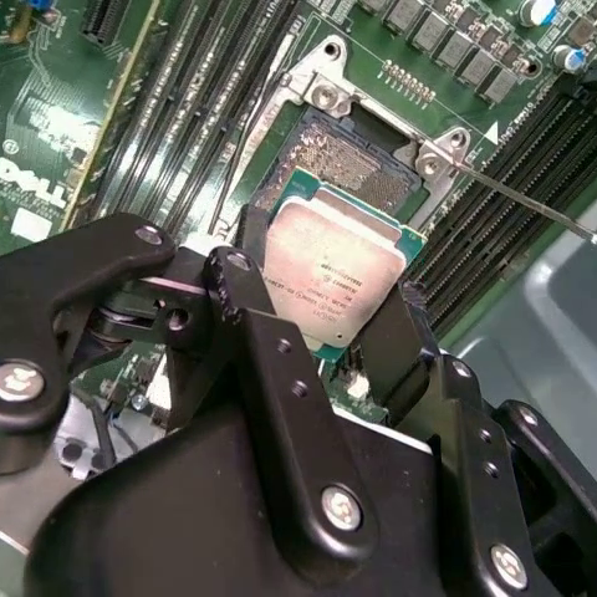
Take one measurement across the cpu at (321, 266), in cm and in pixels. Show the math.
Physical span ~ 4.1 cm
Opposite edges: (266, 235), (381, 301)
Span in the image = sqrt((381 - 266)**2 + (301 - 235)**2) = 133 px
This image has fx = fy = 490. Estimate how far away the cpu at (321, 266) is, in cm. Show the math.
Distance = focal length * physical span / span in the image = 490 * 4.1 / 133 = 15.1 cm
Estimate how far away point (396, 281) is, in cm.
14.9
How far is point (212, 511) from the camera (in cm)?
6.1
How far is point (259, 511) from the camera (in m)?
0.065
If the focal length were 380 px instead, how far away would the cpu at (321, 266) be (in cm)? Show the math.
Distance = focal length * physical span / span in the image = 380 * 4.1 / 133 = 11.7 cm
